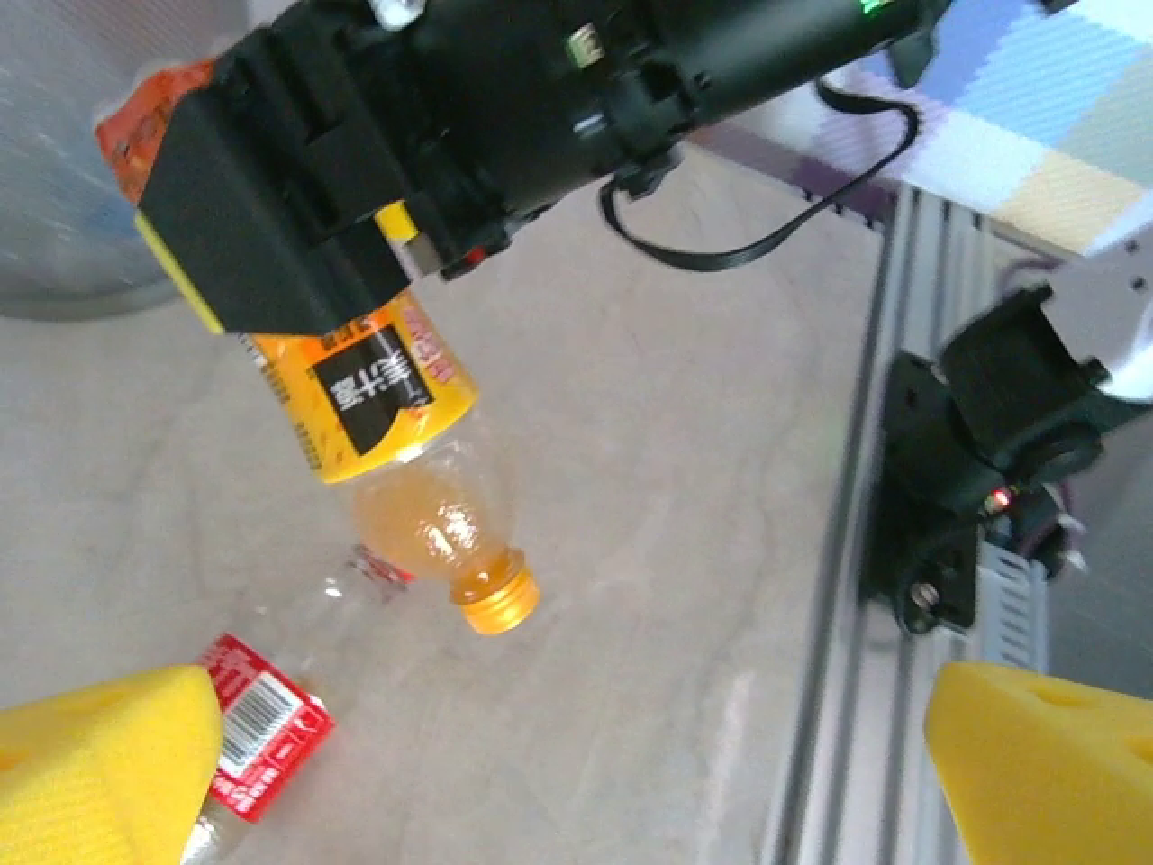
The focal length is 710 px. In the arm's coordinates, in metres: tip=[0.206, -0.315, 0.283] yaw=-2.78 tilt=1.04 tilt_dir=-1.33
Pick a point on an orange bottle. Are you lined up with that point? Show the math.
Orange bottle: pixel (429, 519)
Where the gripper would land if it went straight down: (450, 834)
Error right in the picture ≈ -0.022 m
Error up in the picture ≈ 0.083 m
Picture right, in the arm's axes = (cos(yaw), sin(yaw)) = (cos(-2.78), sin(-2.78)) = (-0.935, -0.354)
Picture up, in the arm's axes = (-sin(yaw), cos(yaw)) = (0.354, -0.935)
Move = error right × picture right + error up × picture up = -0.022 × (-0.935, -0.354) + 0.083 × (0.354, -0.935) = (0.050, -0.070) m
Goal = tip + move = (0.206, -0.315) + (0.050, -0.070) = (0.256, -0.385) m
Length of the move = √(0.050² + (-0.070)²) = 0.086 m
Lined up (within 0.02 m)? 0.086 ≥ 0.02, so no
